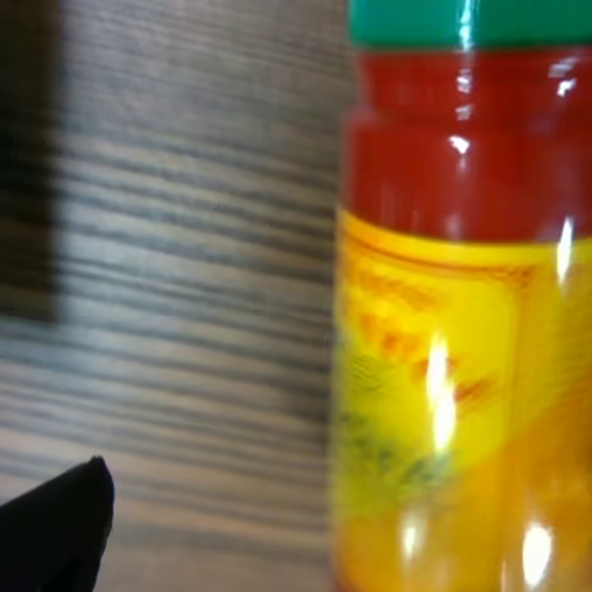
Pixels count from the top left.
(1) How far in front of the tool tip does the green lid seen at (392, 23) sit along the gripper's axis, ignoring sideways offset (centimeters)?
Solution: Approximately 2.4 cm.
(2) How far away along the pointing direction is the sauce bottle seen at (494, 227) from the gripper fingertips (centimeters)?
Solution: Approximately 0.8 cm.
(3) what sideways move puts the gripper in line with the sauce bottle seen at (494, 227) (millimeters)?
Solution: Right: 19 mm.
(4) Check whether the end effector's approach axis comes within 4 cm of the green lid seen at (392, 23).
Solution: No.
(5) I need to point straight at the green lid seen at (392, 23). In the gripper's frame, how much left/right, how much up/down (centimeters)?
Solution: Right: 0.4 cm / up: 7.5 cm.
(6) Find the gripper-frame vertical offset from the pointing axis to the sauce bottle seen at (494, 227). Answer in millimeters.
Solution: Up: 46 mm.
